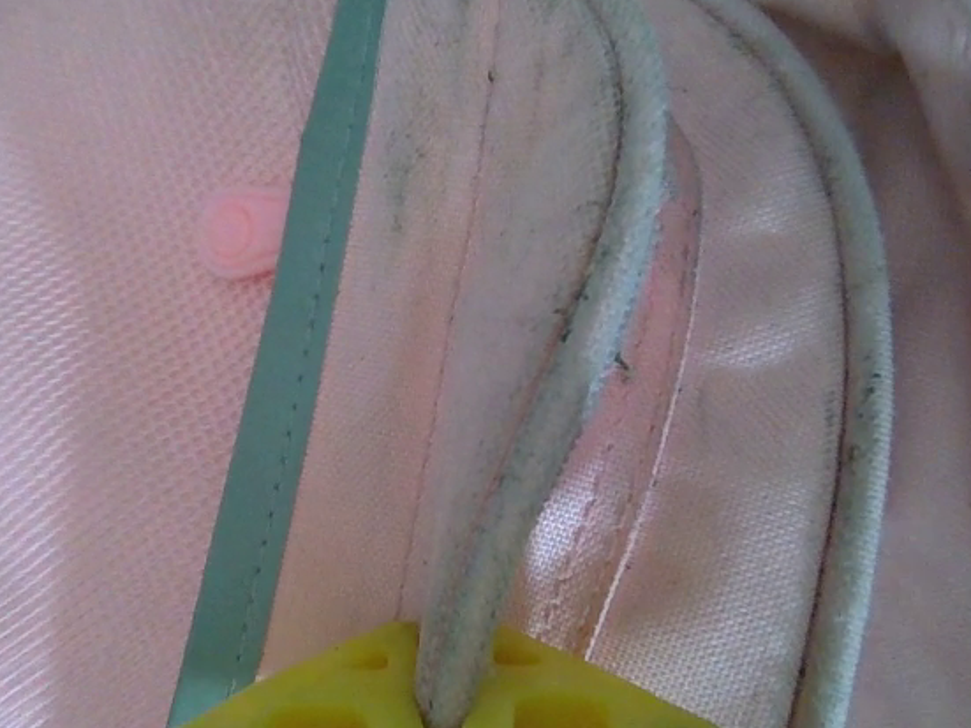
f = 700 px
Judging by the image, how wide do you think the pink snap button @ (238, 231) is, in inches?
approximately 0.5 in
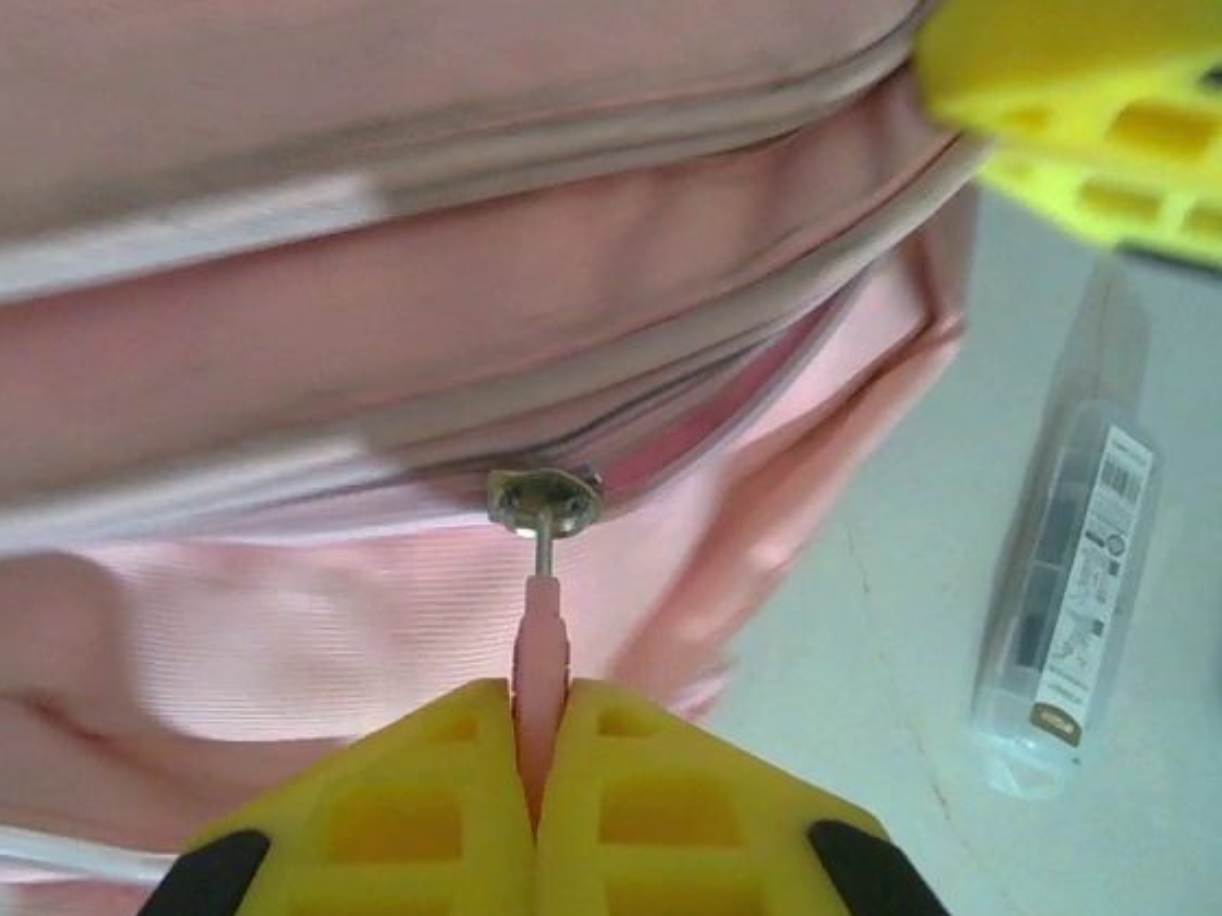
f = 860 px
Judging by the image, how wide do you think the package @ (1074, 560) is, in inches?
approximately 1.9 in
